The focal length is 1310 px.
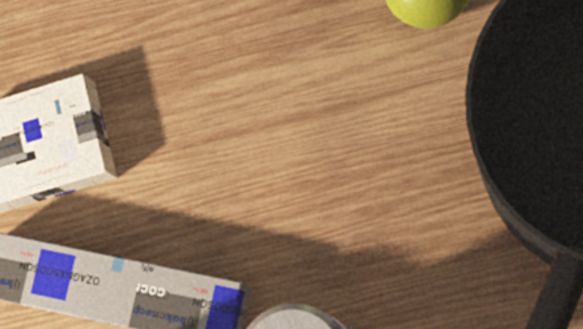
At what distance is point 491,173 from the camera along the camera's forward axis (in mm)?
869

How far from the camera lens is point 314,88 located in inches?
35.68

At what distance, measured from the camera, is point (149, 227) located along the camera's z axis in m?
0.91

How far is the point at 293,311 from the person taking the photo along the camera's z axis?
0.76 m

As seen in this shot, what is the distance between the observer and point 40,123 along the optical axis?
0.91 metres

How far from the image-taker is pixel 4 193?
0.90 metres

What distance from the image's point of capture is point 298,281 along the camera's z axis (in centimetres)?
88.2

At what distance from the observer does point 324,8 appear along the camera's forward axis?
0.92 meters
